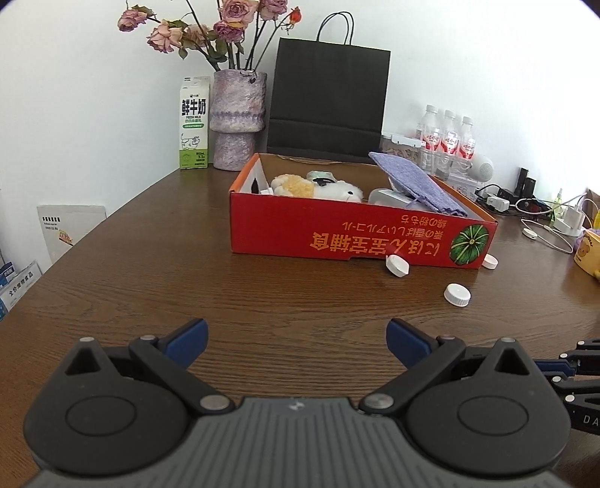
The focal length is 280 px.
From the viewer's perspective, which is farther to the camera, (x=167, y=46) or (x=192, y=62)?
(x=192, y=62)

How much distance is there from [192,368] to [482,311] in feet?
0.934

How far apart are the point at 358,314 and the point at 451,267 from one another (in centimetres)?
17.1

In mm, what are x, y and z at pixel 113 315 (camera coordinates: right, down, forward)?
(-162, 56, 204)

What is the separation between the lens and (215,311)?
0.228 metres

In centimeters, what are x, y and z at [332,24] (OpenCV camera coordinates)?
(9.0, -58.6, 54.2)

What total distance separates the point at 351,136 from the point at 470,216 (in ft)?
1.125

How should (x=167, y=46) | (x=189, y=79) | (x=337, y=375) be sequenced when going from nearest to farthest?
(x=337, y=375)
(x=167, y=46)
(x=189, y=79)

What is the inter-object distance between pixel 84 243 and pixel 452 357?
1.338ft

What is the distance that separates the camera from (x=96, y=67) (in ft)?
1.849

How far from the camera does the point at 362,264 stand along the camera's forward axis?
1.034ft

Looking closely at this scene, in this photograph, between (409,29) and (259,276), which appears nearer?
(259,276)

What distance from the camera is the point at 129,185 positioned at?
76.2 cm

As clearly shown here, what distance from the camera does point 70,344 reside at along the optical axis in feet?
0.540

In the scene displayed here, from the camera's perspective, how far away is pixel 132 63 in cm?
57.6

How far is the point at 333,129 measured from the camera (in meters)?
0.586

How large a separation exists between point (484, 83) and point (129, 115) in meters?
1.068

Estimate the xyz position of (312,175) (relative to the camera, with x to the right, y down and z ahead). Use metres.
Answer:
(0.022, -0.117, 0.420)

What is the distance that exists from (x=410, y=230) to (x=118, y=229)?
0.383m

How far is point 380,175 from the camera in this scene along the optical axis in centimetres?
49.1

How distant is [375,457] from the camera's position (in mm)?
41

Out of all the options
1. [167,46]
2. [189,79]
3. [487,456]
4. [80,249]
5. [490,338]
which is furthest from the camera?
[189,79]

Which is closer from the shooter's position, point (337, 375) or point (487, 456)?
point (487, 456)
